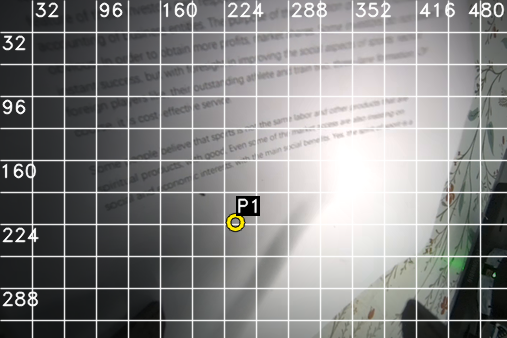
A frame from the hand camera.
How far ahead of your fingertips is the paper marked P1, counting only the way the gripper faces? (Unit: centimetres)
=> 2.8
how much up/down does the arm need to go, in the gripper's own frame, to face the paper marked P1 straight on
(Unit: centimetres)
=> 2.1 up
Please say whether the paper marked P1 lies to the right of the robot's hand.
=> no
